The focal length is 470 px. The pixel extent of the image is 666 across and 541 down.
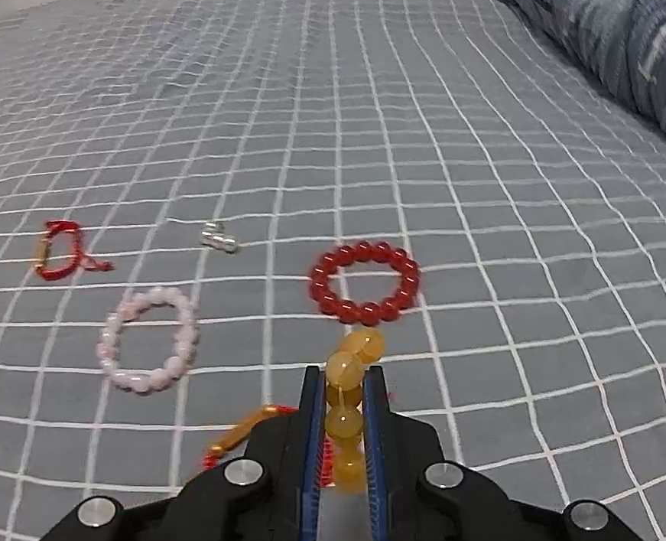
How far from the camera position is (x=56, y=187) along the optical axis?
422mm

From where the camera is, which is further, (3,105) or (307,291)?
(3,105)

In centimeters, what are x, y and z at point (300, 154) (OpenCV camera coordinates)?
(-3.3, -11.3, 45.4)

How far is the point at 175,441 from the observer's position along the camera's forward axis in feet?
0.76

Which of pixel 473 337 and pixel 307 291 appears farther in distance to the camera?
pixel 307 291

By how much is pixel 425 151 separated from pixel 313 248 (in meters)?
0.19

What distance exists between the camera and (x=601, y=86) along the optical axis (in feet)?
2.15

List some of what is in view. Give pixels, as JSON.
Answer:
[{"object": "yellow bead bracelet", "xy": [345, 419]}]

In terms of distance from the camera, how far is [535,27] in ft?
2.67

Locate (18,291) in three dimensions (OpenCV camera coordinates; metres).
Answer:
(-0.245, 0.017, 0.308)

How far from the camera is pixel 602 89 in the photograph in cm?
63.9

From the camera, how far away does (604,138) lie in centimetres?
49.7

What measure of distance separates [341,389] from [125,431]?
0.598 ft

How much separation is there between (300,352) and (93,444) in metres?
0.14

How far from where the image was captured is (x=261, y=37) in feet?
2.49

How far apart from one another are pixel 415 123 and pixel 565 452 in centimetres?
39.3

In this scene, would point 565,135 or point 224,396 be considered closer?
point 224,396

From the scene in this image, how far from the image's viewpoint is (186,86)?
61.2 centimetres
